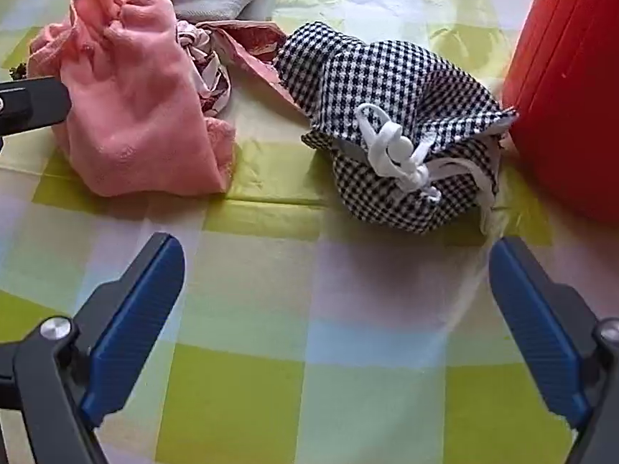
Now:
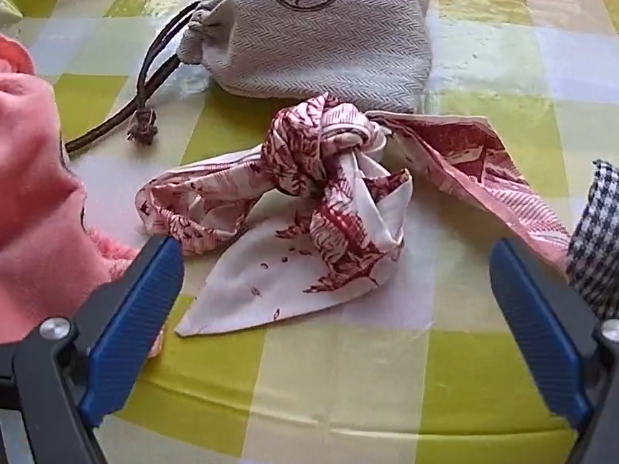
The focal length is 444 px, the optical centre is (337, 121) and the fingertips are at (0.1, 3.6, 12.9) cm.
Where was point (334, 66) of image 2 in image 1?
[191, 1]
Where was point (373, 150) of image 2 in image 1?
[199, 45]
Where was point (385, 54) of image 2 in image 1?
out of view
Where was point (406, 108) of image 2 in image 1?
[226, 19]
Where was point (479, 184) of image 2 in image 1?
[269, 62]
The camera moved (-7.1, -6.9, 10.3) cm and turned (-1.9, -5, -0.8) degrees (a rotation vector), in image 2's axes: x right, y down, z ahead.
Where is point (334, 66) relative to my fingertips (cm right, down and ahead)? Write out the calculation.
Same point in image 1: (191, 1)
Lens distortion: too large to triangulate
Depth ≈ 18.4 cm
Right of the camera = (x − centre x) × depth / focal length = (334 − 337) × 18.4 / 444 = -0.1 cm
Down from the camera = (y − centre y) × depth / focal length = (66 − 121) × 18.4 / 444 = -2.3 cm
From the fingertips = (right, down, depth) − fingertips = (-0.1, -2.3, 18.4) − (0.1, 3.6, 12.9) = (-0.2, -5.9, 5.5) cm
Between the fingers? no
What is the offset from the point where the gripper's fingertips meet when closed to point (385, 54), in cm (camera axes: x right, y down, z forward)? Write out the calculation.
Same point in image 1: out of view, so can't triangulate
Depth ≈ 18.1 cm
Right of the camera = (x − centre x) × depth / focal length = (385 − 337) × 18.1 / 444 = 2.0 cm
Down from the camera = (y − centre y) × depth / focal length = (54 − 121) × 18.1 / 444 = -2.7 cm
From the fingertips = (right, down, depth) − fingertips = (2.0, -2.7, 18.1) − (0.1, 3.6, 12.9) = (1.9, -6.3, 5.2) cm
Between the fingers? no
